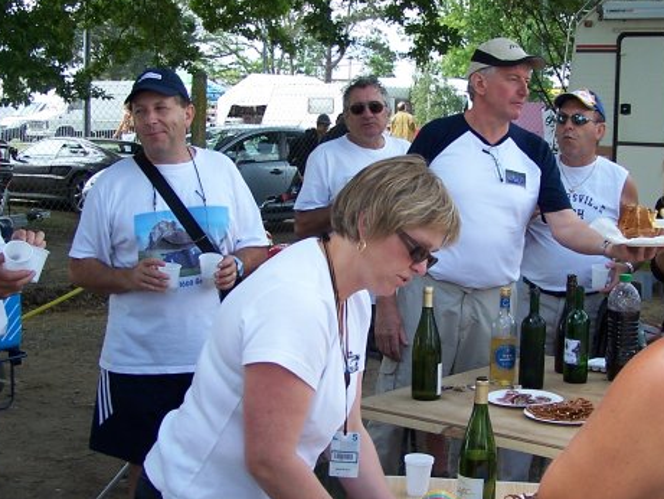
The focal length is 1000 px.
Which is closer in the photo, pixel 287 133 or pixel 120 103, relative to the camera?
pixel 287 133

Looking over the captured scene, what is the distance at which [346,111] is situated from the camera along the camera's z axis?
5.21 meters

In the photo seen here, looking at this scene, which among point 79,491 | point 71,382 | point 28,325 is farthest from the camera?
point 28,325

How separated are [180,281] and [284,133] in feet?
45.6

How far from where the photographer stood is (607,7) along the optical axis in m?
10.3

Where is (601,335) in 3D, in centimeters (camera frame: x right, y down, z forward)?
(116, 37, 425)

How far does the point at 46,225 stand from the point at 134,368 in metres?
12.5

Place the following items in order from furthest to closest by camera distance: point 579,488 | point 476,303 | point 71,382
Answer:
point 71,382, point 476,303, point 579,488

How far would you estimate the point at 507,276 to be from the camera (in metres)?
4.25

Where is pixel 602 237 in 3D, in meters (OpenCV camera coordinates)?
(1.11, -0.05, 4.04)

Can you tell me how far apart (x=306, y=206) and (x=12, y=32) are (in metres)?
6.83

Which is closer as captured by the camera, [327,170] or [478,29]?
[327,170]

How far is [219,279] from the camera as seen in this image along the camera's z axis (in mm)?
3614

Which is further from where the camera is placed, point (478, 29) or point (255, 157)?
point (478, 29)

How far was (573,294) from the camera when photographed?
3810 mm

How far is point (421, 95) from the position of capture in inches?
1670

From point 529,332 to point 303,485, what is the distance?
2051mm

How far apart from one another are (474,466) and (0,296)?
1.50 meters

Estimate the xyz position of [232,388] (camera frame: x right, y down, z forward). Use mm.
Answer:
(-203, 284, 2072)

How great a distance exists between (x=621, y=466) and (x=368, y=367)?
698 centimetres

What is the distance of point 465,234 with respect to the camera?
418cm

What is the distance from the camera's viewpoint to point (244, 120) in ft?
113

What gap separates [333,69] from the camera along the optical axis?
66.5 metres
